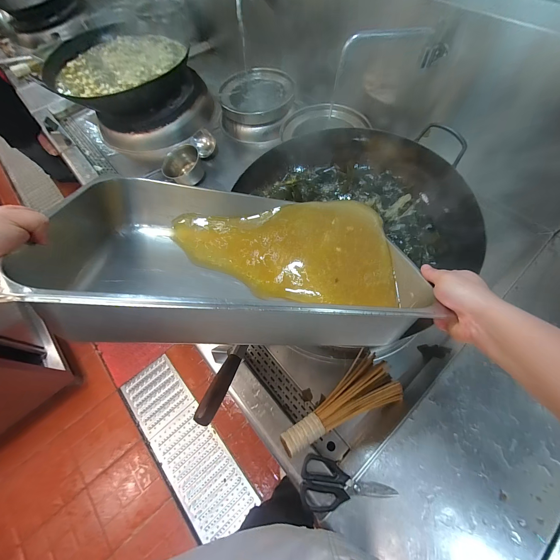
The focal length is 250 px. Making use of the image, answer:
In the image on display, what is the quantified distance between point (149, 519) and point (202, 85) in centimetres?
199.3

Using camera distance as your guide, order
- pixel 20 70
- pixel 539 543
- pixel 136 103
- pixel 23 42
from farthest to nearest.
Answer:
pixel 23 42, pixel 20 70, pixel 136 103, pixel 539 543

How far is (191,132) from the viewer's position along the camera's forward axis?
3.686ft

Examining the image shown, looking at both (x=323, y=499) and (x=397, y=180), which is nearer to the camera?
(x=323, y=499)

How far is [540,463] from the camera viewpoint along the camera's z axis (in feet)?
1.680

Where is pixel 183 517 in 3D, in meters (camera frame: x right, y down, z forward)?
(-0.430, 1.057, 1.119)

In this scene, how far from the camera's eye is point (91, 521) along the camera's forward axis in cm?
113.0

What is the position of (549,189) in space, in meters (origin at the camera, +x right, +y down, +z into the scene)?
(0.833, -0.280, 0.777)

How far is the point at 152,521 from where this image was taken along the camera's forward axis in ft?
3.695

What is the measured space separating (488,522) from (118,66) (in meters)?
1.732

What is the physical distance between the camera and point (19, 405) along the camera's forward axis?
1359mm

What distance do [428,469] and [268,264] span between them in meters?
0.539

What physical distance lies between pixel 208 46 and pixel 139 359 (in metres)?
1.816

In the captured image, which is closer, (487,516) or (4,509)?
(487,516)

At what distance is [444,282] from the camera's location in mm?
323

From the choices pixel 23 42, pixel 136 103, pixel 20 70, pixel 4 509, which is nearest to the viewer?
pixel 136 103

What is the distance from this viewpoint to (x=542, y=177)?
798mm

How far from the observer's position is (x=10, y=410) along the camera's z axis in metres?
1.329

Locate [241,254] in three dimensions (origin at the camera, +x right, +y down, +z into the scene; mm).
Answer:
(-72, -47, 469)

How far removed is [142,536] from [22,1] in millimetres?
2832

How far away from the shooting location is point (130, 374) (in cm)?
145.7

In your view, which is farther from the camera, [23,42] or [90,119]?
[23,42]

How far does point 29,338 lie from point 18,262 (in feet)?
4.559
